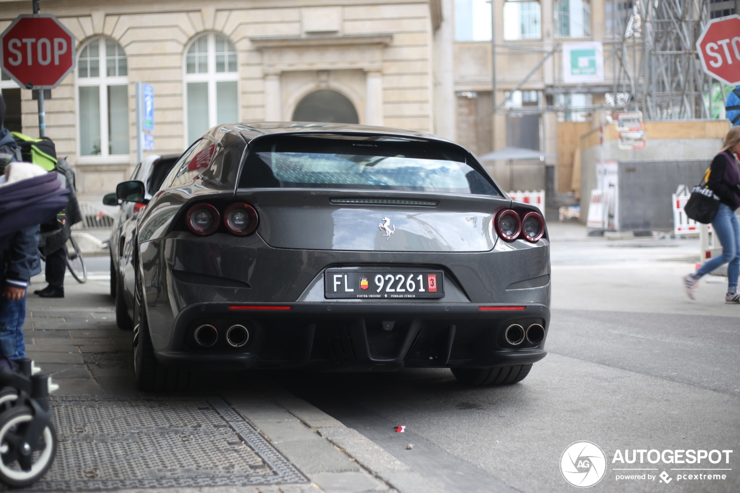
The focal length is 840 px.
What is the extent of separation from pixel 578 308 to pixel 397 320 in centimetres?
520

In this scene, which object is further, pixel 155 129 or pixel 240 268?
pixel 155 129

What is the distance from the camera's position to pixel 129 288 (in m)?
5.71

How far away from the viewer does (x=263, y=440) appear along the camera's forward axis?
3.55m

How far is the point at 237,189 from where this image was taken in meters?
3.98

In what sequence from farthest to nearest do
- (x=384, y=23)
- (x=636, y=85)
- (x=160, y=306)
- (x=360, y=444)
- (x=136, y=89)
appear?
(x=636, y=85)
(x=384, y=23)
(x=136, y=89)
(x=160, y=306)
(x=360, y=444)

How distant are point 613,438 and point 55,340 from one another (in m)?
4.11

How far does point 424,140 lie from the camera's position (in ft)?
14.9

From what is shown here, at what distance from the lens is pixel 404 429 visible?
4090mm

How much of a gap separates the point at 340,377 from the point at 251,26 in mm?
23069

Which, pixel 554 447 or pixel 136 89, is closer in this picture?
pixel 554 447

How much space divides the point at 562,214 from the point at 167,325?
3380cm

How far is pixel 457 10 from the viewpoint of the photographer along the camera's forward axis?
38000 millimetres

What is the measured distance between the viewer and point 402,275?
13.2ft

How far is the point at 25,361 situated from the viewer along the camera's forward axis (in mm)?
3092

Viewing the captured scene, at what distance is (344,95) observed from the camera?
2711 centimetres

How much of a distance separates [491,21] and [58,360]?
34.6 m

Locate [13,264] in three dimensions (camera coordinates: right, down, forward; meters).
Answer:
(-1.41, 0.07, 3.34)

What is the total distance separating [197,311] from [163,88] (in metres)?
24.2

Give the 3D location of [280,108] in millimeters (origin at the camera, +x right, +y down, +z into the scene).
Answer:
(-2829, -4359, 26750)

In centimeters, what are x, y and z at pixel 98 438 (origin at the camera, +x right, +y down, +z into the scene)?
(-113, 80, 353)

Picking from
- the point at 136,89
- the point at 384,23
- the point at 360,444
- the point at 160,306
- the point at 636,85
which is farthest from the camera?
the point at 636,85
